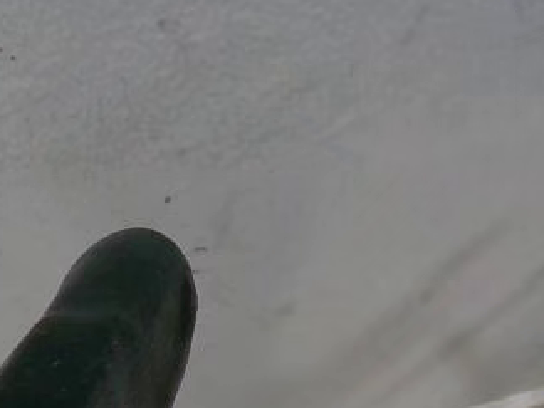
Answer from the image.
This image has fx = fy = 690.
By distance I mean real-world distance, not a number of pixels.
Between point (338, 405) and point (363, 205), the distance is 28.4 cm.
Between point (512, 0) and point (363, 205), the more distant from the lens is point (363, 205).
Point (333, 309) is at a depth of 36.5 cm.
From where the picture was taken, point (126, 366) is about 7.5 cm away.
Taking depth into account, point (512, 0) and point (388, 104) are 5.3 cm apart.
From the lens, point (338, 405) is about 52.4 cm away.
